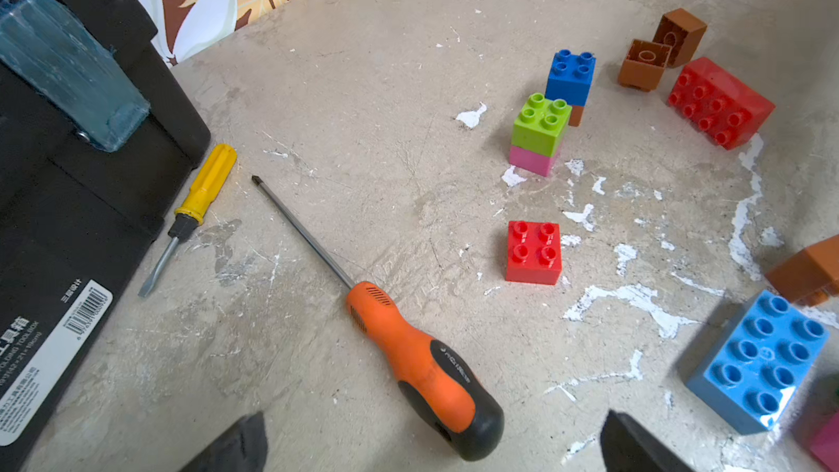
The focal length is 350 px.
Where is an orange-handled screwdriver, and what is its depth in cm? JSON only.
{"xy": [443, 390], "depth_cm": 16.5}
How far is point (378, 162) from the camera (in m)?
0.29
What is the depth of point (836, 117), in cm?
27.2
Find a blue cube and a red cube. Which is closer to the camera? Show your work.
Blue cube: at (747, 379), depth ≈ 16.9 cm
Red cube: at (533, 239), depth ≈ 22.0 cm
Depths: 16.9 < 22.0
Closer: blue cube
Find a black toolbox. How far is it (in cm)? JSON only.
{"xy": [51, 211], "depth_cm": 19.7}
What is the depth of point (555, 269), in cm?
20.9
